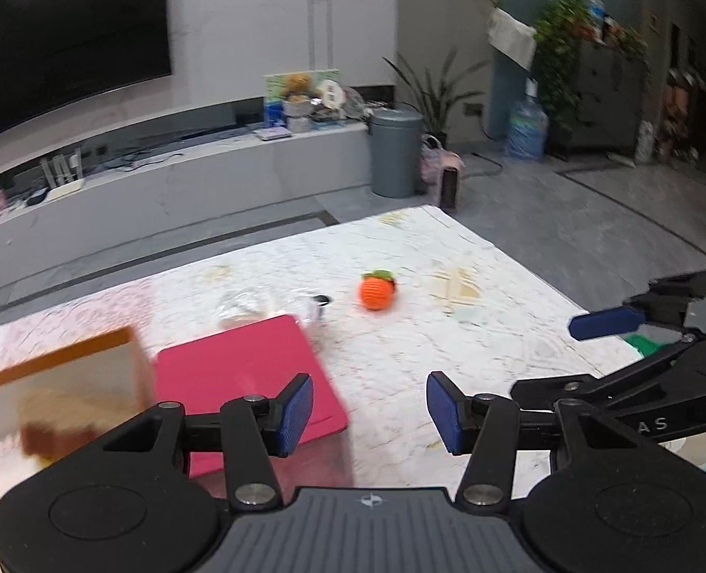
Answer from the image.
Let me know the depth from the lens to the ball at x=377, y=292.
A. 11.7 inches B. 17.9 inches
B. 17.9 inches
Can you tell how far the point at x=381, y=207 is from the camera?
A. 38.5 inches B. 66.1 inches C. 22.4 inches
B. 66.1 inches
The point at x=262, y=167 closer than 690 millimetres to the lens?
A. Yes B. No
B. No
